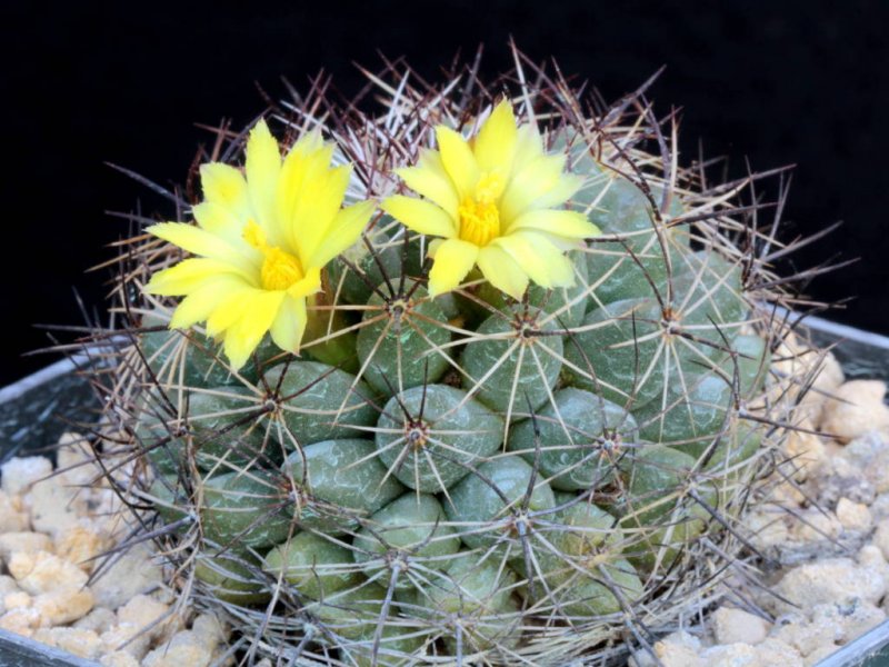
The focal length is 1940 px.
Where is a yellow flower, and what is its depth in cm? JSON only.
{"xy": [261, 244], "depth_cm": 23.2}
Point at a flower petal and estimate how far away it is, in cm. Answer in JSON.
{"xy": [206, 244], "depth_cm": 23.6}
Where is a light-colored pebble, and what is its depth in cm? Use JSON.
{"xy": [45, 573], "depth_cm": 28.6}
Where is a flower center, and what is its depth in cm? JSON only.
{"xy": [482, 210], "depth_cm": 23.2}
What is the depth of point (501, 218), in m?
0.238
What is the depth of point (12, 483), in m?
0.317
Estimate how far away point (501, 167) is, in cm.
23.8
